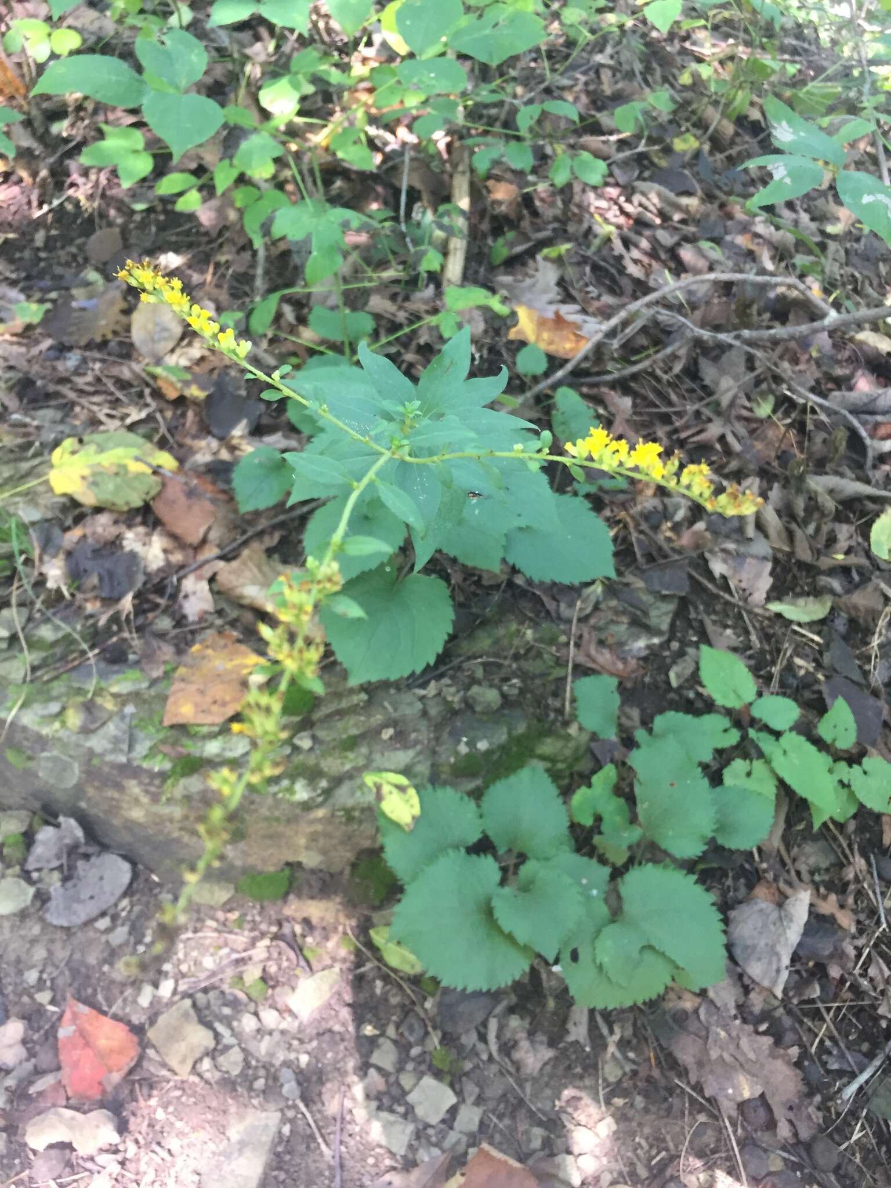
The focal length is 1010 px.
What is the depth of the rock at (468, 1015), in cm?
59.1
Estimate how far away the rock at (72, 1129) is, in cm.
55.3
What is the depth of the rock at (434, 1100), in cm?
57.6
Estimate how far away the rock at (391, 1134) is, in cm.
56.7
